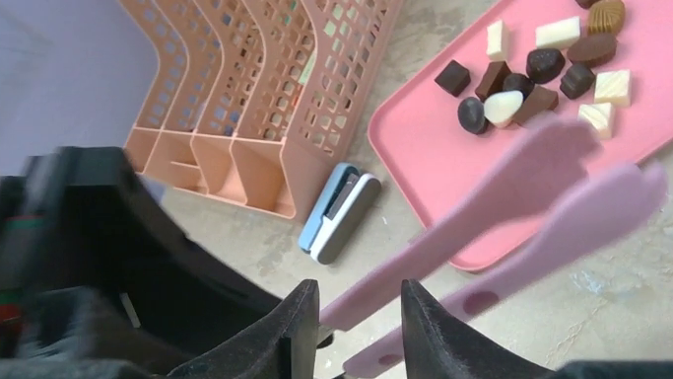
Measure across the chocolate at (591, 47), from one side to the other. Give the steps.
Actual size ≈ 2.7 cm
Edges: (588, 35), (597, 67)
Size in pixels = √((597 - 588)² + (67 - 35)²) = 33 px
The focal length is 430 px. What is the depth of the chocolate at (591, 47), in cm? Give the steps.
Distance from the camera = focal length × actual size / size in pixels = 430 × 2.7 / 33 = 35.2 cm
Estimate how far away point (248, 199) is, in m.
0.491
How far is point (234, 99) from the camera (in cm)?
55.4
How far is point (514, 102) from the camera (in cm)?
36.8
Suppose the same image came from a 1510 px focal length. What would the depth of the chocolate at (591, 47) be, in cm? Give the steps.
Distance from the camera = focal length × actual size / size in pixels = 1510 × 2.7 / 33 = 123.5 cm
